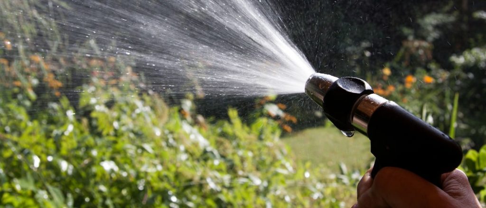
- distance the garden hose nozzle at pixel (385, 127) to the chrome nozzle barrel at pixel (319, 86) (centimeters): 9.1
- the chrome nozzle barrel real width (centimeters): 2.7
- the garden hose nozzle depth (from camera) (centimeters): 57.3
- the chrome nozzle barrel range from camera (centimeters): 64.1
